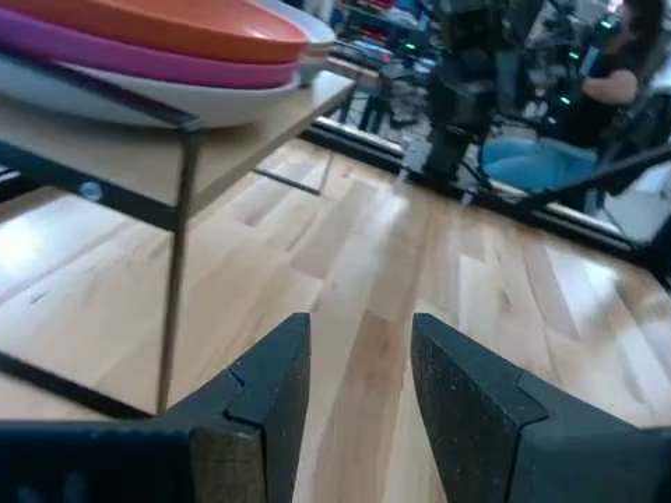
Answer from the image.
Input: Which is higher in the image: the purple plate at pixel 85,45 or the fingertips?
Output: the purple plate at pixel 85,45
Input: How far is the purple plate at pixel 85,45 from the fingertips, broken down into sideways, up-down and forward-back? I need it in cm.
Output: left: 9.7, up: 7.1 and forward: 8.0
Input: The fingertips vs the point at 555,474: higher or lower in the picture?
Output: higher
